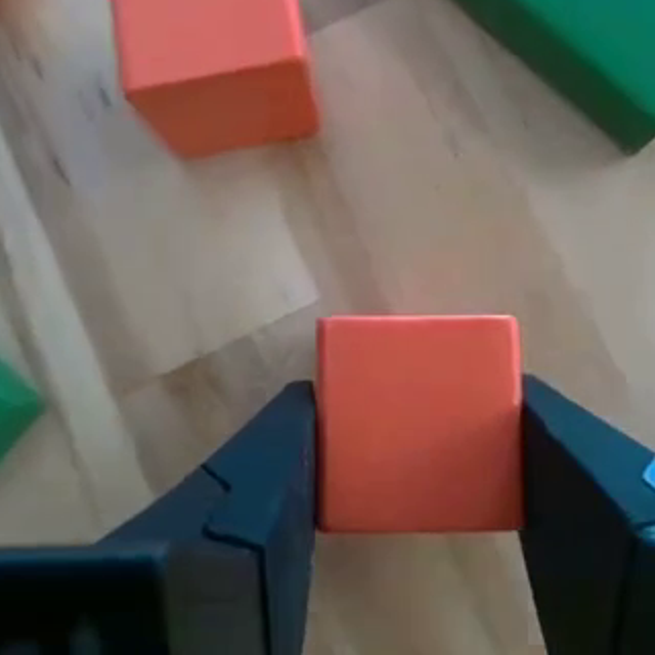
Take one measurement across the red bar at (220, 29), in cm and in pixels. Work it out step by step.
Physical size ≈ 3.0 cm
Endpoints: (116, 47), (300, 16)
Size in the image = √((300 − 116)² + (47 − 16)²) = 187 px
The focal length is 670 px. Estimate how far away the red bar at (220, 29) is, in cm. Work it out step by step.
Depth = focal length × physical size / size in the image = 670 × 3.0 / 187 = 10.7 cm
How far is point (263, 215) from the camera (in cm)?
13.3
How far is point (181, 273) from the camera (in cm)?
13.2
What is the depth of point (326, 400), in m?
0.095
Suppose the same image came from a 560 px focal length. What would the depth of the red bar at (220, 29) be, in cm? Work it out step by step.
Depth = focal length × physical size / size in the image = 560 × 3.0 / 187 = 9.0 cm
